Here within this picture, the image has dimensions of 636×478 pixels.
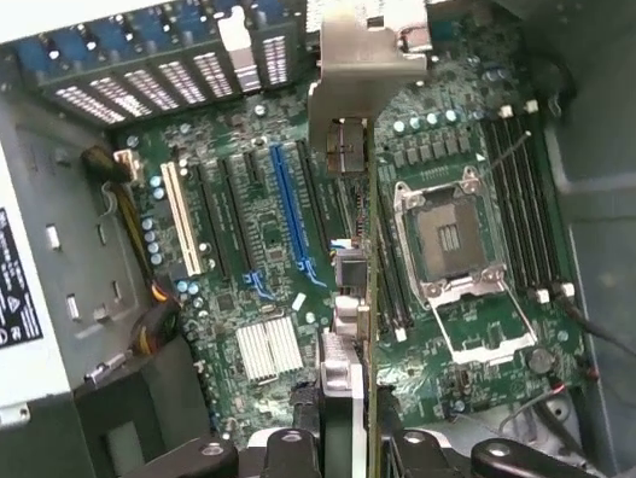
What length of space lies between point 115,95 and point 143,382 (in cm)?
17.8

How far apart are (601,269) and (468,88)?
6.64 inches

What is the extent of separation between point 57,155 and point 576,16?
334mm

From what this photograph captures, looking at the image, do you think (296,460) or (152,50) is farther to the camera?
(152,50)

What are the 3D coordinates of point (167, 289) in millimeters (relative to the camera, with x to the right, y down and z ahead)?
(-110, 37, 345)

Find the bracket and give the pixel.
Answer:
(359, 54)

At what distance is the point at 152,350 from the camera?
300 millimetres

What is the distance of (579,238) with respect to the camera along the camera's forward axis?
36.4 cm

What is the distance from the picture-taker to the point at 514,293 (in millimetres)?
379

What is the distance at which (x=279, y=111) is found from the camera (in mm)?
371

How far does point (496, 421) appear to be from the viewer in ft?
1.26

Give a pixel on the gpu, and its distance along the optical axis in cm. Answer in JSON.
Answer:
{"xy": [355, 326], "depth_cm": 14.4}

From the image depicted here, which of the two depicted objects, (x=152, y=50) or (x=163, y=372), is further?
(x=163, y=372)

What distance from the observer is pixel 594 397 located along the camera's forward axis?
38.6 centimetres

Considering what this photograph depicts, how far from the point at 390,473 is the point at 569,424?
0.37 m

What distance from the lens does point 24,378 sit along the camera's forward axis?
22.3cm

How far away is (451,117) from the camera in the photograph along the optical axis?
1.210 feet

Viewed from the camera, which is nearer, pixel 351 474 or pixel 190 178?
pixel 351 474

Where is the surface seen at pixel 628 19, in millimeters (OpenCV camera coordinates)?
(172, -121, 267)
